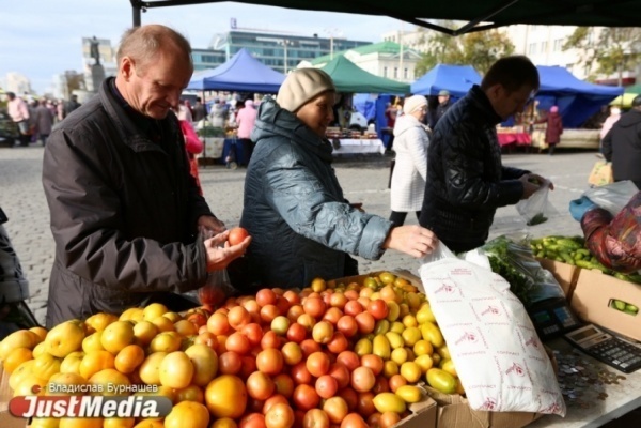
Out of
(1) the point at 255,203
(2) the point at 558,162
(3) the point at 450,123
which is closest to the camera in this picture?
(1) the point at 255,203

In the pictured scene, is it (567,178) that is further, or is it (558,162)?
(558,162)

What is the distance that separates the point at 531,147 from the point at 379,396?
61.6 ft

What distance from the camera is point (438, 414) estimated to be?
1462 millimetres

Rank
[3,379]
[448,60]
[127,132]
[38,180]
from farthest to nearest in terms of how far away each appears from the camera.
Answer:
1. [448,60]
2. [38,180]
3. [127,132]
4. [3,379]

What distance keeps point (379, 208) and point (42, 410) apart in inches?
280

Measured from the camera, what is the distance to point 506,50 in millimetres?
32688

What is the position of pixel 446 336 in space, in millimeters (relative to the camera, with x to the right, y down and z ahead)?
(427, 416, 1599)

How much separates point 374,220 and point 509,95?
1541 mm

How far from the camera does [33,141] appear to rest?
18.7 metres

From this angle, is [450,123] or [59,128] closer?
[59,128]

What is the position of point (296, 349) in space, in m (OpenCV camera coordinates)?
(-0.08, 0.45, 1.55)

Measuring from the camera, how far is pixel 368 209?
26.1 feet

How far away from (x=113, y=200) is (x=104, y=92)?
444mm

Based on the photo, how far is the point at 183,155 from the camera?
2.23 metres

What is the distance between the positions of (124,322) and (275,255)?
0.80 m

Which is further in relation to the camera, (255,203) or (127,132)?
(255,203)

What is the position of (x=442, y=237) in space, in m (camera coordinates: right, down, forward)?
(0.79, 0.15, 3.04)

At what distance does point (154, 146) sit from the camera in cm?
187

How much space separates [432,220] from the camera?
310cm

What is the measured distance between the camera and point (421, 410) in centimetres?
142

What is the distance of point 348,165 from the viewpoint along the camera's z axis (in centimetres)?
1384

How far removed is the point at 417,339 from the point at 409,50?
5658 centimetres
